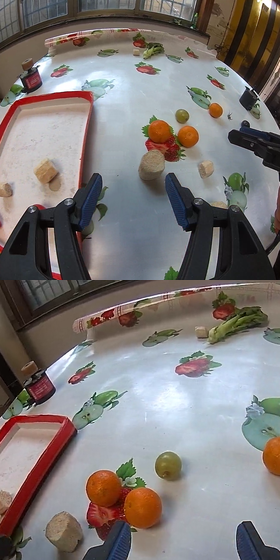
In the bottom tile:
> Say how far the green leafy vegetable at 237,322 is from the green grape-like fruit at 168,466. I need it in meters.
It's about 0.357 meters.
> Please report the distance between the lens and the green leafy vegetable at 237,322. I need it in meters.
It's 0.416 meters away.
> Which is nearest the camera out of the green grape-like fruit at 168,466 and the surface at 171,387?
I'd say the green grape-like fruit at 168,466.
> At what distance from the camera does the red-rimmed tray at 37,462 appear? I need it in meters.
Maybe 0.279 meters.
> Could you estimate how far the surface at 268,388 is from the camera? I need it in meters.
It's roughly 0.271 meters from the lens.
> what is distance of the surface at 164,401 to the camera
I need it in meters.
Its depth is about 0.322 meters.
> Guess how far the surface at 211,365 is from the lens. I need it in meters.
0.355 meters.
